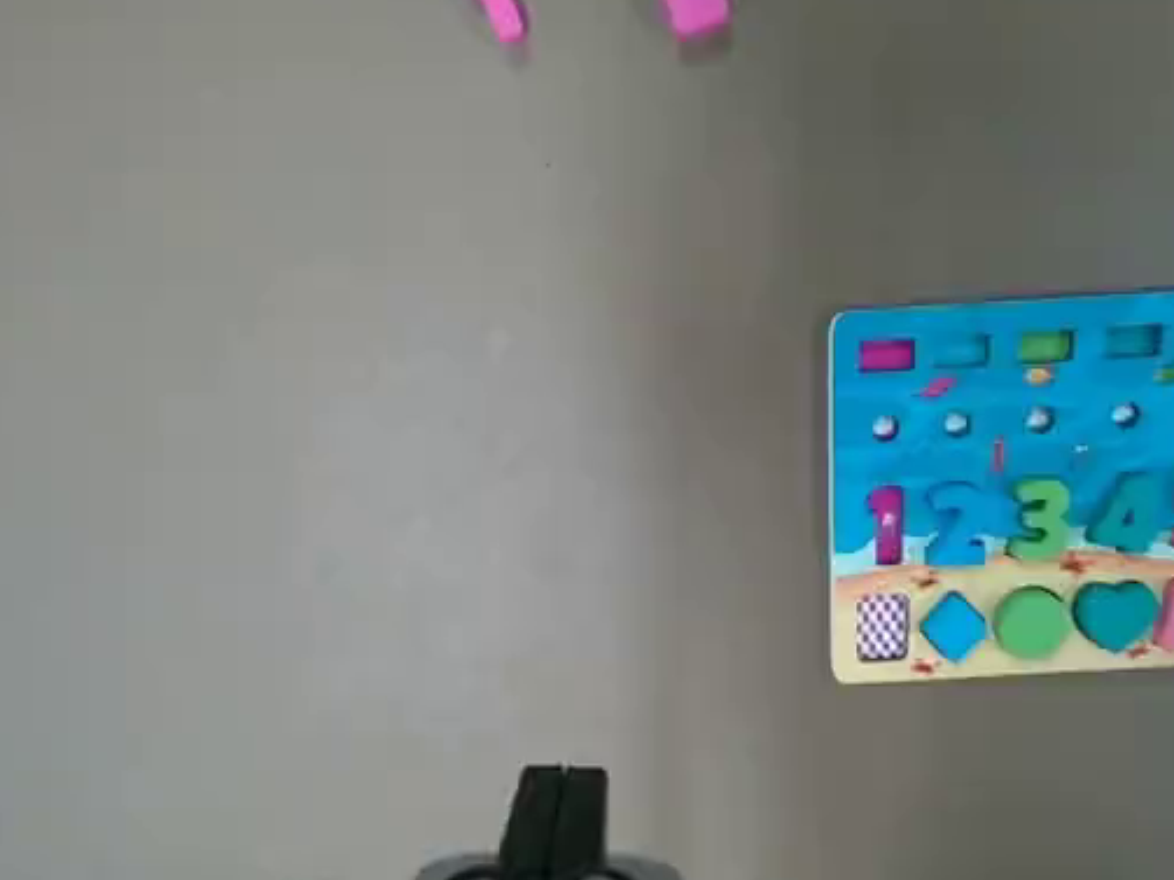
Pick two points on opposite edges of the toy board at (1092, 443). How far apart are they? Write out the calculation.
Actual span ~ 17.7 cm
Opposite edges: (1085, 297), (1105, 668)
Span in pixels = sqrt((1105 - 1085)**2 + (668 - 297)**2) = 372 px
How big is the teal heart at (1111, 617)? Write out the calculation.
Actual span ~ 3.8 cm
Opposite edges: (1074, 617), (1154, 617)
Span in pixels = 1154 - 1074 = 80 px
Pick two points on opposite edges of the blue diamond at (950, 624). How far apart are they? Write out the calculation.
Actual span ~ 2.9 cm
Opposite edges: (933, 606), (974, 648)
Span in pixels = sqrt((974 - 933)**2 + (648 - 606)**2) = 59 px
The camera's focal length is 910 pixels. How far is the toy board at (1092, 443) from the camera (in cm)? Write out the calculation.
Distance = focal length * actual span / span in pixels = 910 * 17.7 / 372 = 43.3 cm
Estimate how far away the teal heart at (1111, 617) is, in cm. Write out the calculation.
Distance = focal length * actual span / span in pixels = 910 * 3.8 / 80 = 43.2 cm
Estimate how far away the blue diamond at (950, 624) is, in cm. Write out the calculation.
Distance = focal length * actual span / span in pixels = 910 * 2.9 / 59 = 44.7 cm
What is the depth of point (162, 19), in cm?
37.2
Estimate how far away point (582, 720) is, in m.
0.449
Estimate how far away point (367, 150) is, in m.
0.385
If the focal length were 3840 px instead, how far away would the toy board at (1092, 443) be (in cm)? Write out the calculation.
Distance = focal length * actual span / span in pixels = 3840 * 17.7 / 372 = 182.7 cm
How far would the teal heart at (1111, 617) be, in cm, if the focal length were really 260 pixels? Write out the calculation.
Distance = focal length * actual span / span in pixels = 260 * 3.8 / 80 = 12.3 cm
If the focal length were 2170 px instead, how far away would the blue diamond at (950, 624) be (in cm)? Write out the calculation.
Distance = focal length * actual span / span in pixels = 2170 * 2.9 / 59 = 106.7 cm
